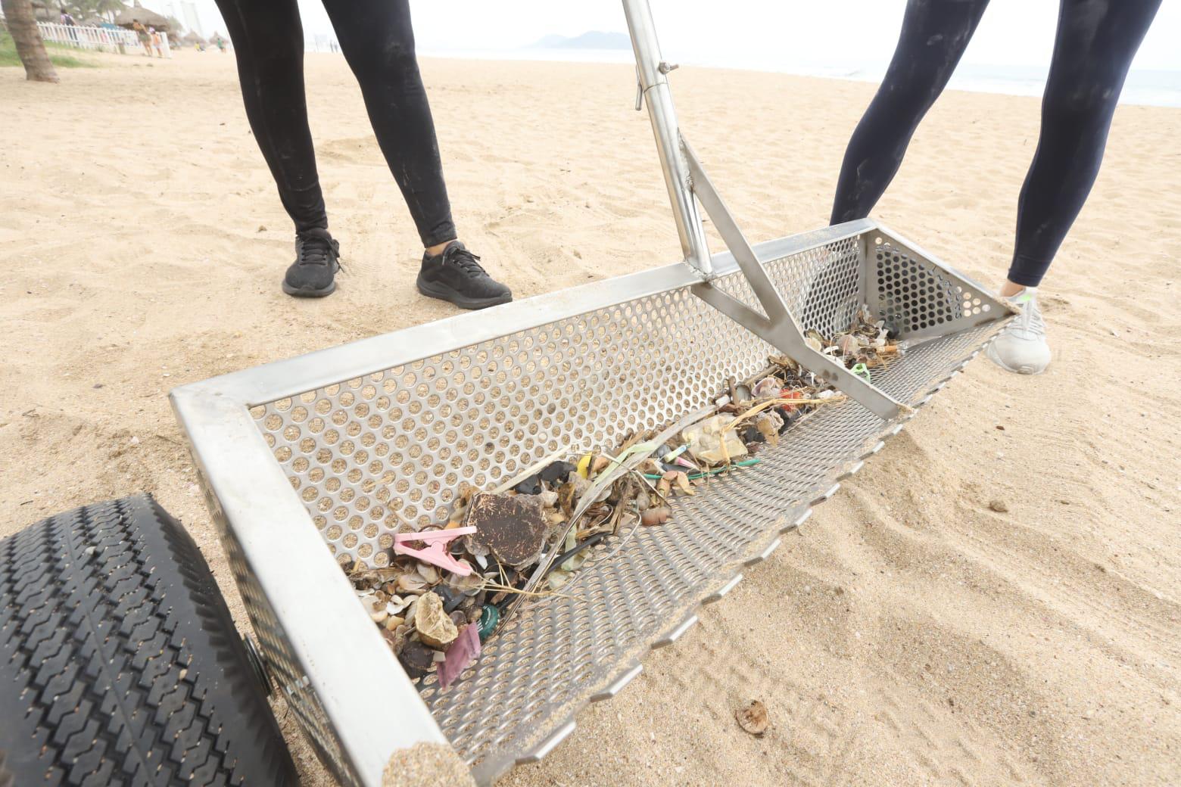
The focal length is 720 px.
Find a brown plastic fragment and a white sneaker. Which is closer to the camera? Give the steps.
Brown plastic fragment: at (509, 527), depth ≈ 76.2 cm
White sneaker: at (1023, 339), depth ≈ 127.3 cm
Compare the depths: 76.2 < 127.3
Closer to the camera: brown plastic fragment
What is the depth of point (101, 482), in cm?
89.6
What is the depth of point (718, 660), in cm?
74.8
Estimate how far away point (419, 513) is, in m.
0.778
